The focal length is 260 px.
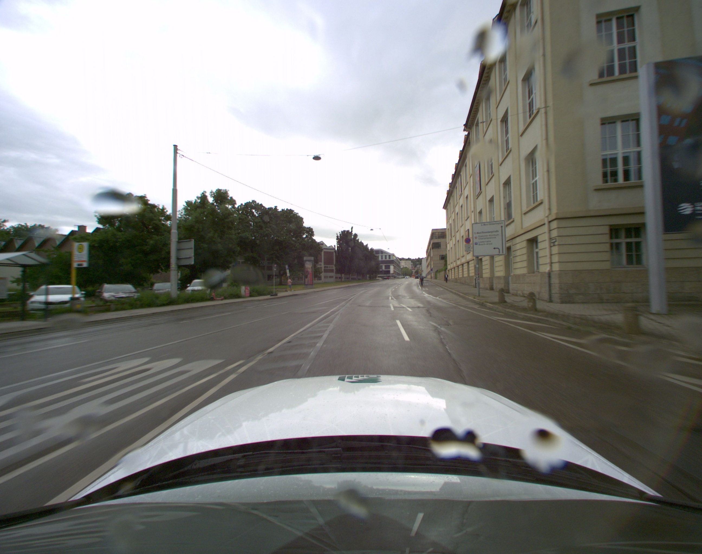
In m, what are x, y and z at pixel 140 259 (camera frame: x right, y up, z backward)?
(-23.56, 1.72, -28.75)

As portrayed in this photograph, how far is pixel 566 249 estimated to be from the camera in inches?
465

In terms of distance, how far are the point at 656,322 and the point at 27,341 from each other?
1838cm

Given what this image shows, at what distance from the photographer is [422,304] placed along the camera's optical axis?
45.7ft

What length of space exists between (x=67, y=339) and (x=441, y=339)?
1116 centimetres

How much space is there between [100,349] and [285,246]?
2099 inches

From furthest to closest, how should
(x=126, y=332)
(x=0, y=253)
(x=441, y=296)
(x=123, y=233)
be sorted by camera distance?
(x=0, y=253)
(x=123, y=233)
(x=441, y=296)
(x=126, y=332)

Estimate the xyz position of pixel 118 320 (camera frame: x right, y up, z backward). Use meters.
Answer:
(-10.42, -1.95, -11.53)

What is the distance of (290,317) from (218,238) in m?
24.0

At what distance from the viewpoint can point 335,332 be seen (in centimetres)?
739

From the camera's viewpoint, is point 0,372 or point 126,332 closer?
point 0,372

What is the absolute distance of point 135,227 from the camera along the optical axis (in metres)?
28.3

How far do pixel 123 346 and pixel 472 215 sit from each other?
35.0m

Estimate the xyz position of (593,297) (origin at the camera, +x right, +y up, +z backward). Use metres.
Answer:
(10.39, -0.93, -11.48)

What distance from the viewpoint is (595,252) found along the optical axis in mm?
11565

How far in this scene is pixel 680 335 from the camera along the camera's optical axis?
5.93 m

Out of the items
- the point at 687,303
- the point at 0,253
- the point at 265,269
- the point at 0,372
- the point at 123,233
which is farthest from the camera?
the point at 0,253

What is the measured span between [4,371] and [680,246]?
69.7 ft

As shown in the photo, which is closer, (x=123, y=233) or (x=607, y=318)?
(x=607, y=318)

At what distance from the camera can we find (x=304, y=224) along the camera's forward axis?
181 feet

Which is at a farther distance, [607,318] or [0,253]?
[0,253]

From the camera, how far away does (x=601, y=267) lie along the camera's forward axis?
11475mm

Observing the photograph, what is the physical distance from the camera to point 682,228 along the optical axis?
8.20 meters
